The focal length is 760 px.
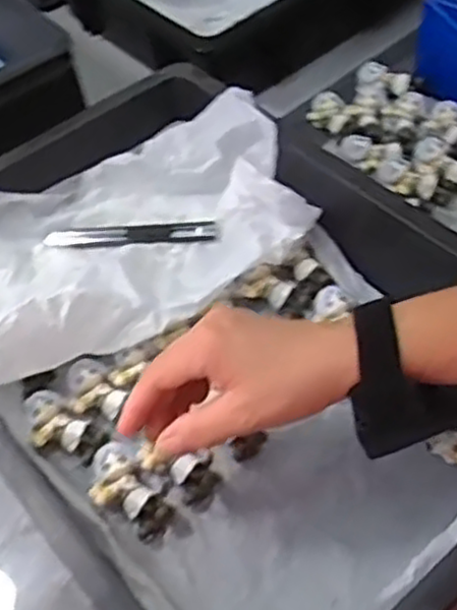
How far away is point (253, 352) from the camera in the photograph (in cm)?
38.6

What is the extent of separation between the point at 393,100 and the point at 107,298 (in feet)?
0.99

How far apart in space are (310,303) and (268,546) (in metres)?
0.17

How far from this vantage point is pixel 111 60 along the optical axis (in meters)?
0.76

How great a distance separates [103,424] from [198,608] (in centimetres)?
13.6

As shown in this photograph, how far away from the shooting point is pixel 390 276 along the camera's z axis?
52.4cm

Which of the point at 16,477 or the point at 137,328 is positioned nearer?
the point at 16,477

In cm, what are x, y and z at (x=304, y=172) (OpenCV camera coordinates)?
(5.5, -9.5, 53.6)

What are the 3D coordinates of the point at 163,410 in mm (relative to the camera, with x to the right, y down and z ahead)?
(-36, 59, 425)

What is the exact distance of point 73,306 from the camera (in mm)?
492

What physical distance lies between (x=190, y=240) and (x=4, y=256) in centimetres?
14.0

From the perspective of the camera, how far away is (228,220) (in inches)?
22.28

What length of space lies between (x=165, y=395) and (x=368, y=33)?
432mm

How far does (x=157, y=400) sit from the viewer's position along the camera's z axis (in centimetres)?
41.3

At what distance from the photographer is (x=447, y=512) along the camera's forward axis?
17.47 inches

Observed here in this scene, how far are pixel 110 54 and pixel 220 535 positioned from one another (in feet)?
1.66

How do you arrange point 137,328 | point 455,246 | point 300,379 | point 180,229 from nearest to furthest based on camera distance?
point 300,379 < point 455,246 < point 137,328 < point 180,229

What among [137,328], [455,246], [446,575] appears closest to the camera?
[446,575]

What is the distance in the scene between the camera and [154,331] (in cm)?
51.3

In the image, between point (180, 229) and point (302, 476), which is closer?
point (302, 476)

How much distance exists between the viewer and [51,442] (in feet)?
1.64

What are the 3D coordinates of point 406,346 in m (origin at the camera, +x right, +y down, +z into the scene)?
(0.093, 0.021, 0.392)

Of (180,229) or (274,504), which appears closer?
(274,504)
